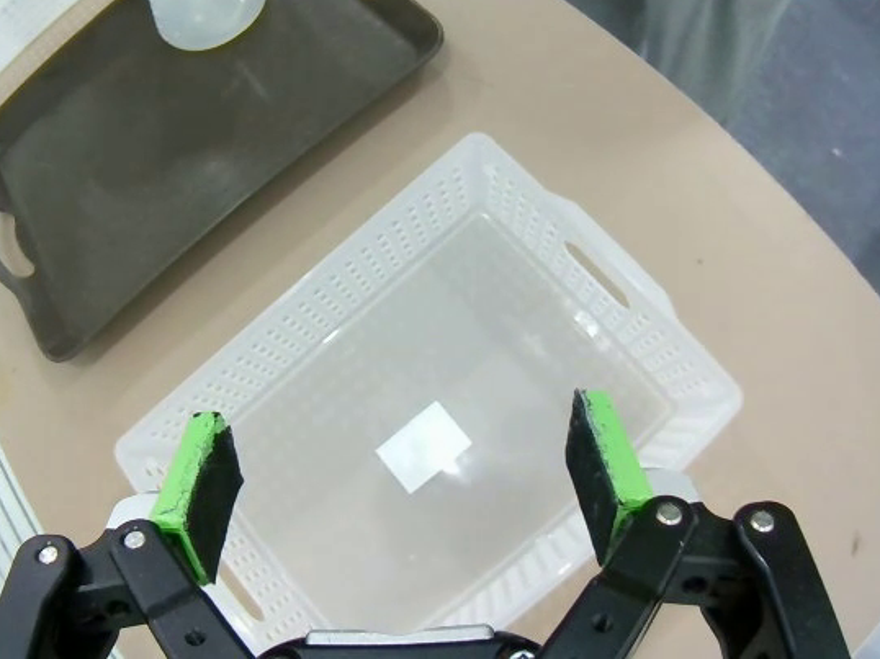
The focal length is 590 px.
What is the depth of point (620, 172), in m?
0.39
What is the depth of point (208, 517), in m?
0.11
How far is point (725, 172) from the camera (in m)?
0.38
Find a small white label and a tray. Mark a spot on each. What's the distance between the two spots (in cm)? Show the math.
Small white label: pixel (424, 447), depth ~ 36.3 cm
Tray: pixel (164, 138), depth ~ 45.8 cm
Offset across the image ~ 30.6 cm
Depth offset = 45.8 - 36.3 = 9.5 cm
Straight-line distance = sqrt(offset across the image**2 + depth offset**2) = sqrt(30.6**2 + 9.5**2) = 32.0 cm
